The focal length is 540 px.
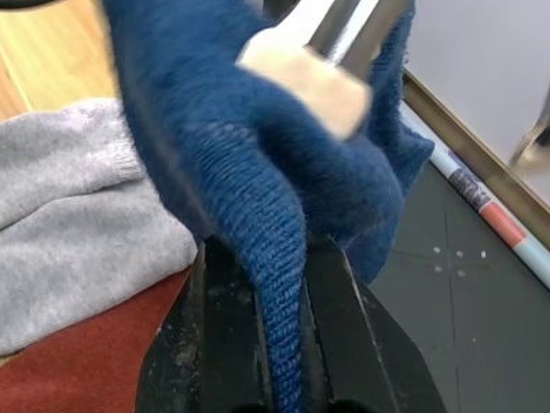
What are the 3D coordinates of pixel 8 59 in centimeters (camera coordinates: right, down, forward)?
(-21.2, -11.7, 40.1)

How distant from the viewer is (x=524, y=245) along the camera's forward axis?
1.131 meters

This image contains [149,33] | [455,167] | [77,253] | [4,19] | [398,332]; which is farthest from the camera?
[455,167]

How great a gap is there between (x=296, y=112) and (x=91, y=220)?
0.241 meters

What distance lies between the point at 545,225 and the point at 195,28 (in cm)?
117.6

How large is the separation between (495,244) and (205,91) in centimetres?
118.5

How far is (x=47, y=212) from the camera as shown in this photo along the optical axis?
299 millimetres

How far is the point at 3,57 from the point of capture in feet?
1.316

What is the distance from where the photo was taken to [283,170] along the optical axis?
0.290ft

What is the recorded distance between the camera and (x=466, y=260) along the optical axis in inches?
44.95

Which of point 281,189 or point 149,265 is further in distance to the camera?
point 149,265

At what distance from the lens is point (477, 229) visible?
119.2 cm

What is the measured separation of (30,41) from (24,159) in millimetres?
143

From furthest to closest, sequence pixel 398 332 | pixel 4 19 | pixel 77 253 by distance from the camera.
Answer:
pixel 4 19 → pixel 77 253 → pixel 398 332

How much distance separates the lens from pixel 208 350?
0.063 metres

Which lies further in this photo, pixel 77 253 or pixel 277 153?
pixel 77 253

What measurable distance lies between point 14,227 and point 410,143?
9.37 inches

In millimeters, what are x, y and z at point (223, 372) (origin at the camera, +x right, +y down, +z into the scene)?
(-6, 19, 61)

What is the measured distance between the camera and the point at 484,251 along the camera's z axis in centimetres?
116.0

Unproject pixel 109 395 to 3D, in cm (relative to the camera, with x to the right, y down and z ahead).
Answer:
(-8.0, 9.1, 25.4)

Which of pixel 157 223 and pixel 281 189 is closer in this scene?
pixel 281 189

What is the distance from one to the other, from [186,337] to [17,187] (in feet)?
0.940

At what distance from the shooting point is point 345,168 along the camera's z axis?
0.096 meters
